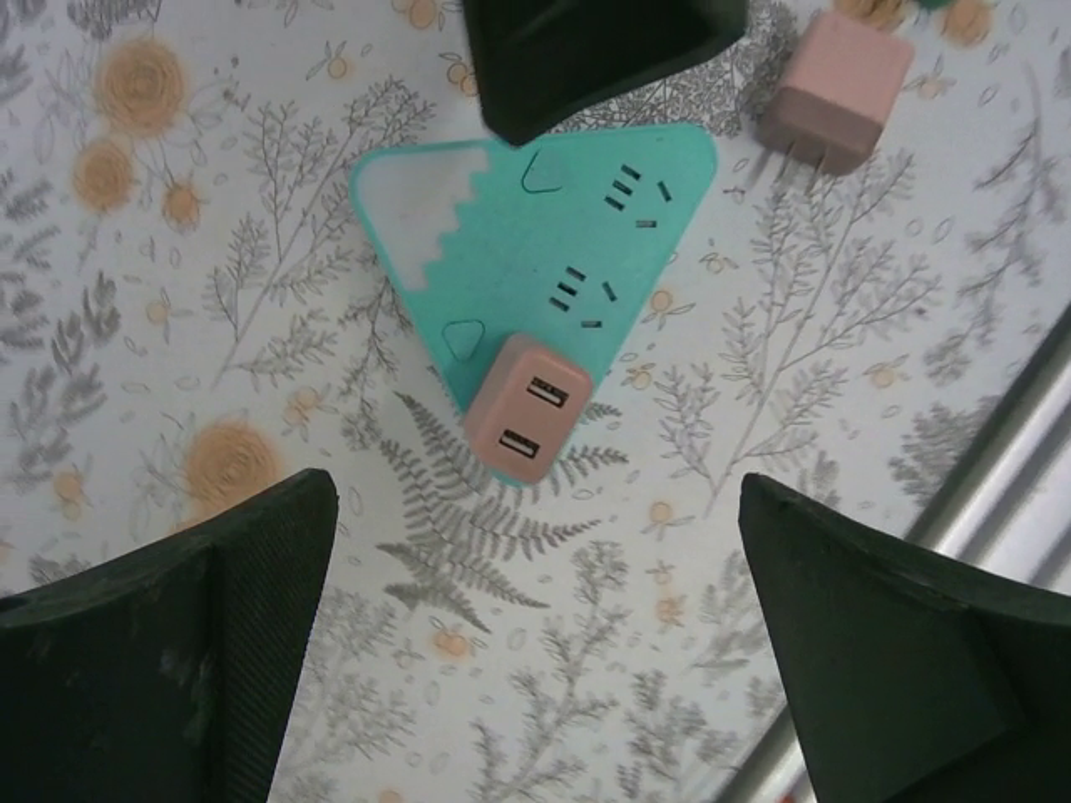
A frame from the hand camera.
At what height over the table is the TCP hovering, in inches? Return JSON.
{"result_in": 5.2}
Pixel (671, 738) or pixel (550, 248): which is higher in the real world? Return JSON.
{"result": "pixel (550, 248)"}
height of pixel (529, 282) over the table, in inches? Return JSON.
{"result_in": 1.4}
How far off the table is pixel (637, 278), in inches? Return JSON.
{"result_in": 1.2}
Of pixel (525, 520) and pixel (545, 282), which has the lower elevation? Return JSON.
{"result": "pixel (525, 520)"}
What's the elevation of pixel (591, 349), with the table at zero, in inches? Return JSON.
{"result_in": 1.2}
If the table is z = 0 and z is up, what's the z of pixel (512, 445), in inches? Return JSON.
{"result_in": 3.0}
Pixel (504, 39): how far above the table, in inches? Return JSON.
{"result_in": 5.0}
